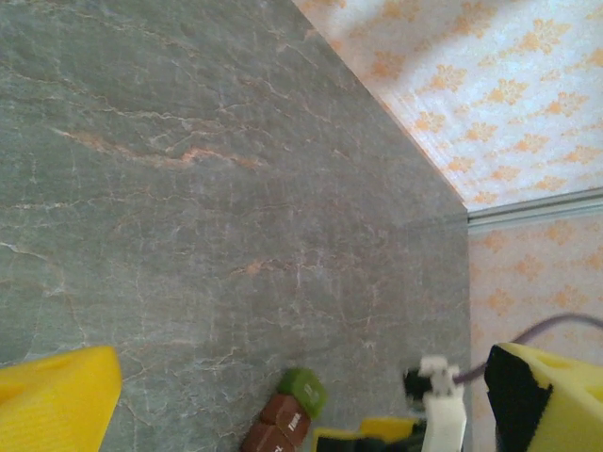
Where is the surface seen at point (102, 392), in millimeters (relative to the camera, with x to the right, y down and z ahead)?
(-45, 38, 85)

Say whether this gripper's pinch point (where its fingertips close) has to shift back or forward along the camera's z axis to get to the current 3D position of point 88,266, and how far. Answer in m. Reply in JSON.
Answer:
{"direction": "forward", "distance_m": 0.145}

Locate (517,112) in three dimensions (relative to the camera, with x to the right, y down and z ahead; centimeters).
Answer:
(35.8, -18.6, 59.6)

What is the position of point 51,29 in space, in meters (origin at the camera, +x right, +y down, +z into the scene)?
(-0.165, -0.132, 0.246)

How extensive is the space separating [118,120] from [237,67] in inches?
5.86

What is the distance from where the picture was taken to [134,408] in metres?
0.245

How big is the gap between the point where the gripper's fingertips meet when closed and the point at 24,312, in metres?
0.196

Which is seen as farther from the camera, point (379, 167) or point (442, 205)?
point (442, 205)

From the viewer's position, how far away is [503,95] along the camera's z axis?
570 millimetres

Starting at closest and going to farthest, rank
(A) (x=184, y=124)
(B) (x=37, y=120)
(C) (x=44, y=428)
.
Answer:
(C) (x=44, y=428) → (B) (x=37, y=120) → (A) (x=184, y=124)

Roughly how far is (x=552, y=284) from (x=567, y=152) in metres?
0.263

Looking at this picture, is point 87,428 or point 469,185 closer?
point 87,428

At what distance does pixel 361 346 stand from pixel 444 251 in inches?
12.87

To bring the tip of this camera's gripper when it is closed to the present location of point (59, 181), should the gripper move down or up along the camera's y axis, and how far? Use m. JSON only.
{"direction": "up", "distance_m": 0.064}

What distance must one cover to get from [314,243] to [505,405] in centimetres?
32.6

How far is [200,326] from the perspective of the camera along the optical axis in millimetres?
291

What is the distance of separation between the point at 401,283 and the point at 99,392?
19.94 inches

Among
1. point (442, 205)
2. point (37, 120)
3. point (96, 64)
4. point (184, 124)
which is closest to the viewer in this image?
point (37, 120)

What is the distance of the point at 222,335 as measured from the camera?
30.5 cm

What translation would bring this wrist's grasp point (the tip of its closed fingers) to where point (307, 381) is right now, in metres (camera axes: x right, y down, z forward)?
(0.009, 0.106, 0.243)

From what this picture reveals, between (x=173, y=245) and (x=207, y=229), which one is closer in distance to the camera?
(x=173, y=245)

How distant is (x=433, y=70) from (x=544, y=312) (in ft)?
1.713

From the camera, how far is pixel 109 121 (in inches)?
10.44

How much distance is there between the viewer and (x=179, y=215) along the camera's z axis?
0.966 feet

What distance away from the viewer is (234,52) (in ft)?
1.214

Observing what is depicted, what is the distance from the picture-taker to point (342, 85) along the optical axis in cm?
51.8

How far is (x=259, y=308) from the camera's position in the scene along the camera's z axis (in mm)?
339
